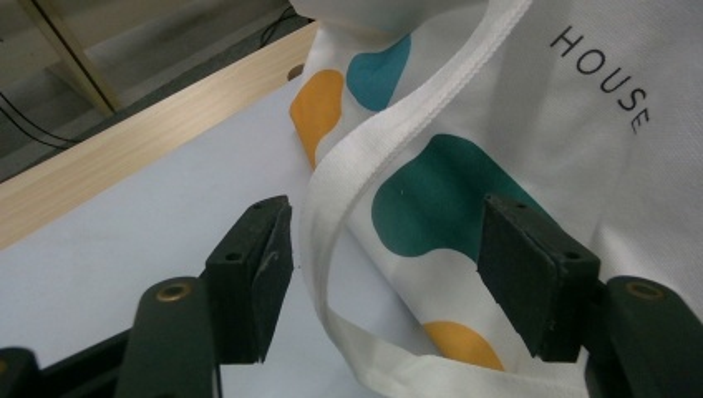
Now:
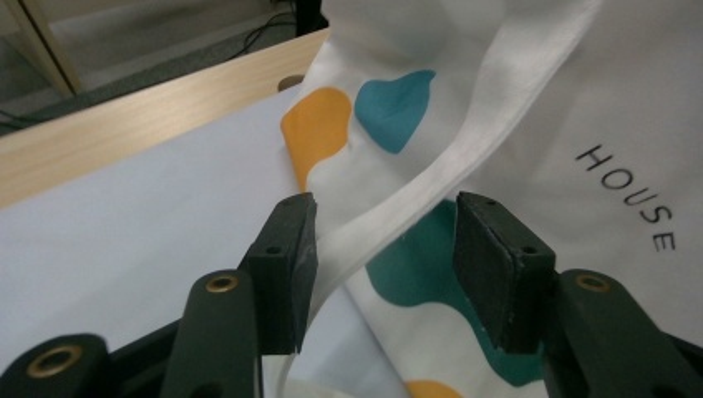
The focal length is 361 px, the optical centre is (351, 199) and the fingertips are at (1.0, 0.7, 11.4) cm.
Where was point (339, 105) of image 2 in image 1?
[334, 82]
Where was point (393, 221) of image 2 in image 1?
[383, 173]
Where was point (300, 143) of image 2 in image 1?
[306, 124]
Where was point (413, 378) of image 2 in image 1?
[430, 320]
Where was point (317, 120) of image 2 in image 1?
[317, 100]
